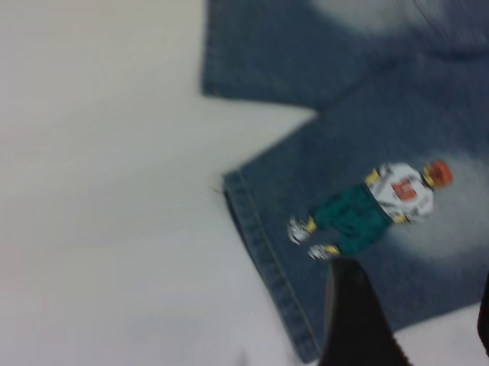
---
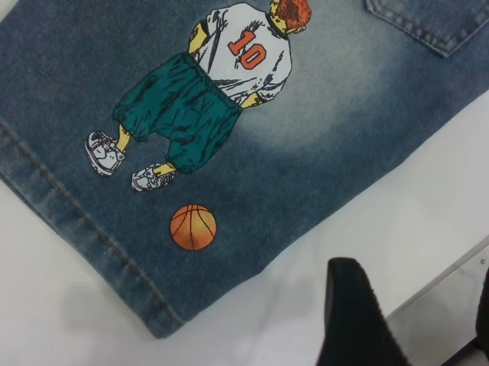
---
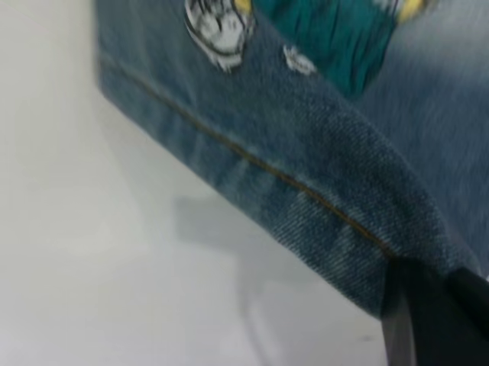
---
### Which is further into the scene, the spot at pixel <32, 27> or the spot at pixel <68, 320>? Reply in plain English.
Of the pair the spot at pixel <32, 27> and the spot at pixel <68, 320>, the one farther out is the spot at pixel <68, 320>.

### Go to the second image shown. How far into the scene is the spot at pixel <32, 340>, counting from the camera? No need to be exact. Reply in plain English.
From the lens, the spot at pixel <32, 340> is about 0.27m away.

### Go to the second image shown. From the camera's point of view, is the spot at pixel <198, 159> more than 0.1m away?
yes

